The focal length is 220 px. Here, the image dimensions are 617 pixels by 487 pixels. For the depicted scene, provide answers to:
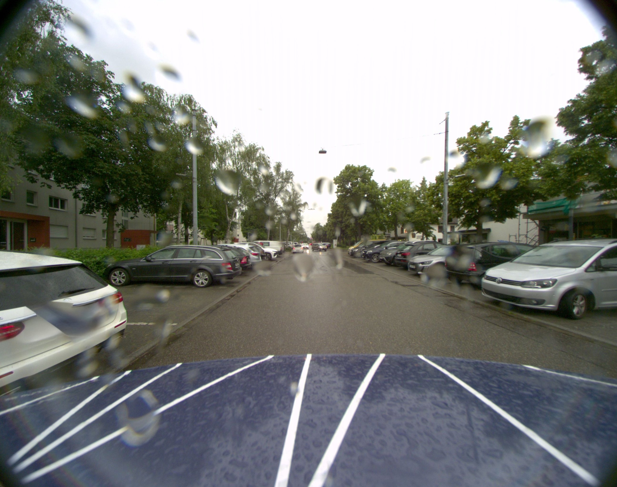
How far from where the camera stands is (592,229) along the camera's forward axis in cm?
1671

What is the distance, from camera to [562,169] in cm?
1105

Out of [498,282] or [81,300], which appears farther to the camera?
[498,282]

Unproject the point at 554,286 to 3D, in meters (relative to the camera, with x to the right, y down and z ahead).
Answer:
(5.03, 0.83, 4.46)

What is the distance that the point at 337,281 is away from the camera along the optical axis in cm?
941

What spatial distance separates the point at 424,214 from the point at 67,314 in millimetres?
29712

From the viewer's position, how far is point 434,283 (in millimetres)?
9250

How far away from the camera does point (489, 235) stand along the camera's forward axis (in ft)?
94.2

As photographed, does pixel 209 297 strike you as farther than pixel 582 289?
Yes

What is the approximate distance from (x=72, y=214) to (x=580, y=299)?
3484cm

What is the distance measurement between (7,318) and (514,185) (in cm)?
2173

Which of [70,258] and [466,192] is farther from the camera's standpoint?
[466,192]

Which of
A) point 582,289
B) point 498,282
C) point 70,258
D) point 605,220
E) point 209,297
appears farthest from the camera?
point 605,220

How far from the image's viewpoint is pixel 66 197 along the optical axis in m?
21.3

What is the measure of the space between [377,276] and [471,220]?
14.1 meters

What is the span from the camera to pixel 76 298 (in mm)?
2509

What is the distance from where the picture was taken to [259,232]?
228 ft

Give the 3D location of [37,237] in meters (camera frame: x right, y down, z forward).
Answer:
(-19.41, -0.59, 15.43)

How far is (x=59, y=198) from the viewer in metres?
20.6

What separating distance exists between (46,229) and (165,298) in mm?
17306

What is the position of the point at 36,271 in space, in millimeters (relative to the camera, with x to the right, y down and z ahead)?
(-3262, 308, 2589)

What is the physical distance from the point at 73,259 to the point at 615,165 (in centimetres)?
2269

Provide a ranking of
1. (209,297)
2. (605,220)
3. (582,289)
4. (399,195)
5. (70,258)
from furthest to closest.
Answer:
(399,195) → (605,220) → (70,258) → (209,297) → (582,289)
